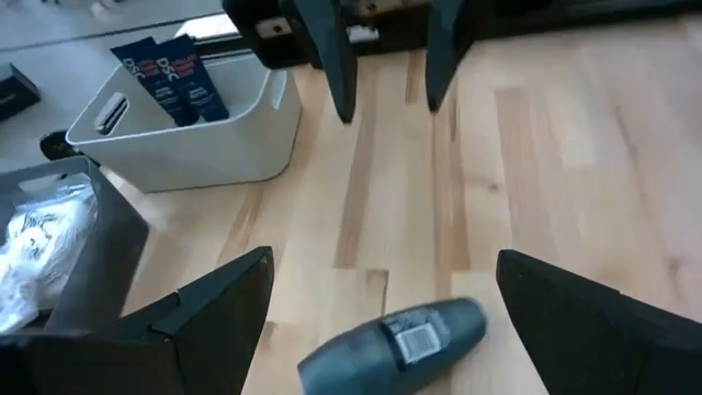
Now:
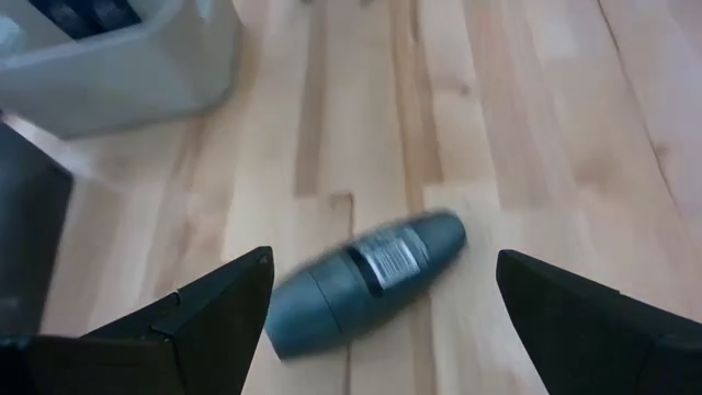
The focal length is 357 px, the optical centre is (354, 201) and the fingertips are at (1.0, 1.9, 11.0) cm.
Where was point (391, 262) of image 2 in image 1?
[417, 342]
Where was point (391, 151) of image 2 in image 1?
[424, 237]
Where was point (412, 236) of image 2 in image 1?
[438, 318]
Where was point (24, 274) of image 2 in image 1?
[99, 310]
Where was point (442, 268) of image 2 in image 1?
[462, 354]
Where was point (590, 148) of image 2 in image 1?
[606, 255]
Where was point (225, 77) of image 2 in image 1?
[285, 156]
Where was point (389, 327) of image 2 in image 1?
out of view
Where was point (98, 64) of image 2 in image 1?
[190, 143]
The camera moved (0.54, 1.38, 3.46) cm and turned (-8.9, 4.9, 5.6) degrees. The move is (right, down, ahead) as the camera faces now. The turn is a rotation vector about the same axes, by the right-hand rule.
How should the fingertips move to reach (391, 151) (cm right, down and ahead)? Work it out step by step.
Same point in image 1: (424, 237)
Lens distortion: small
Without the rotation = (424, 237) rotated by (8.9, -4.9, -5.6) degrees = (393, 176)
Parallax in y = 176 - 151 = 25 px
Pixels from centre = 176 - 201 = -25 px
Depth = (focal length * move down - pixels from centre * move ahead) / parallax = (357 * 1.38 - (-25) * 3.46) / 25 = (492.66 - (-86.5)) / 25 = 579.16 / 25 = 23.2 cm
Right of the camera = (x - centre x) * depth / focal length = (391 - 354) * 23.2 / 357 = 2.4 cm
Down from the camera = (y - centre y) * depth / focal length = (151 - 201) * 23.2 / 357 = -3.2 cm
Offset = (right, down, depth) - fingertips = (2.4, -3.2, 23.2) - (1.0, 1.9, 11.0) = (1.4, -5.1, 12.2) cm
Would the fingertips close on that exact spot? no
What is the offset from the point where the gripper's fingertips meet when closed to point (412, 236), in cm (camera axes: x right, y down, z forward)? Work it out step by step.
Same point in image 1: (438, 318)
Lens distortion: small, but there's too little parallax to triangulate reliably
Estimated depth ≈ 18.0 cm
Right of the camera = (x - centre x) * depth / focal length = (412 - 354) * 18.0 / 357 = 2.9 cm
Down from the camera = (y - centre y) * depth / focal length = (236 - 201) * 18.0 / 357 = 1.8 cm
Offset = (right, down, depth) - fingertips = (2.9, 1.8, 18.0) - (1.0, 1.9, 11.0) = (1.9, -0.1, 7.0) cm
Would the fingertips close on that exact spot? no
